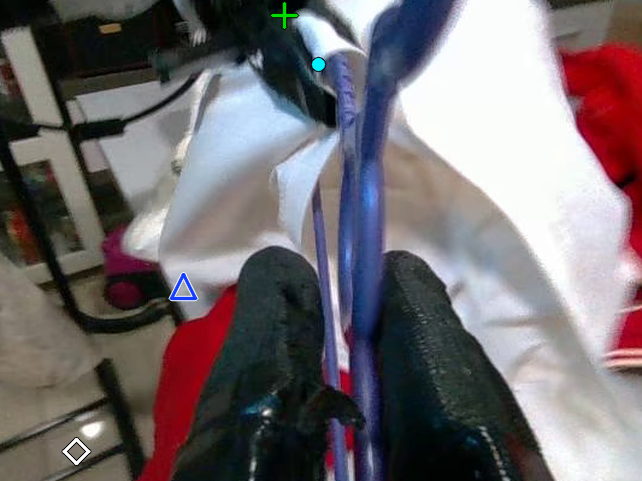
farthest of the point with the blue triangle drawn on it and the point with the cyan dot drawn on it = point with the blue triangle drawn on it
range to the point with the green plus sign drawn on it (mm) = 192
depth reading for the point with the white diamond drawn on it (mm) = 990
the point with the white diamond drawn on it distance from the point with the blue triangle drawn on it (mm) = 908
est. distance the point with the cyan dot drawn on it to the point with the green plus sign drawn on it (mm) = 45
